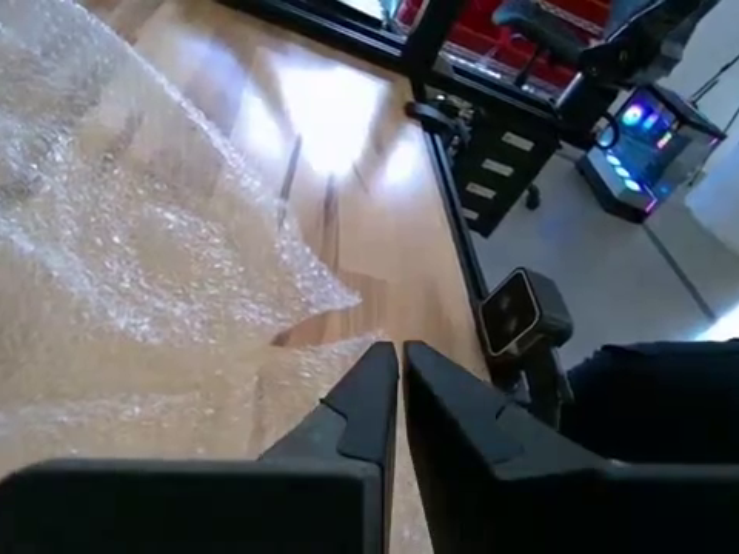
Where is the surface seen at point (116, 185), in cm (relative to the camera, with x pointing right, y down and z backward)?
(-15.3, -5.5, -29.1)

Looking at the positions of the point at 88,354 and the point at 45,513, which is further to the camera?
the point at 88,354

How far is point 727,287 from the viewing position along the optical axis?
2.694 metres

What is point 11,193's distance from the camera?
253mm

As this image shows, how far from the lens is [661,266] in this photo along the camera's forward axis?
2559 mm

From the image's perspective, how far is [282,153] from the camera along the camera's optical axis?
1.296 feet

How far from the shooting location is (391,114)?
54.0cm

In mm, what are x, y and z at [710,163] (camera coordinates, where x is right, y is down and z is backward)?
(2099, -697, -3187)

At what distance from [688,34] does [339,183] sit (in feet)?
1.795

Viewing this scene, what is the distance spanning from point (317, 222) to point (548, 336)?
0.167 meters

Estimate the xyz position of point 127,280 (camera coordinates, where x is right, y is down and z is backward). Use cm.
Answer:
(-12.4, 0.2, -24.7)

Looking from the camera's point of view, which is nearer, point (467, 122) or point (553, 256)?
point (467, 122)

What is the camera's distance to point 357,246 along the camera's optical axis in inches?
13.72

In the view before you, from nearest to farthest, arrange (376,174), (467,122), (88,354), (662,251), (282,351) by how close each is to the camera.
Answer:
(88,354) < (282,351) < (376,174) < (467,122) < (662,251)

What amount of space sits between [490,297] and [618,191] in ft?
9.123

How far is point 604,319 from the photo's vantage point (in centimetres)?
197.5

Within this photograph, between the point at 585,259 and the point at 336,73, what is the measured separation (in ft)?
6.531

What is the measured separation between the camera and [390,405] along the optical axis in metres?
0.076

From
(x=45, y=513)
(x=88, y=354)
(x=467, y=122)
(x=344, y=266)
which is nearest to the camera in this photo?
(x=45, y=513)

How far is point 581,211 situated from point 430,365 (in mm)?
2810

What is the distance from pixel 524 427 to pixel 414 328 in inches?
9.58

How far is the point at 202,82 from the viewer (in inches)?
16.63

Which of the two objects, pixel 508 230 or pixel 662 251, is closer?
pixel 508 230
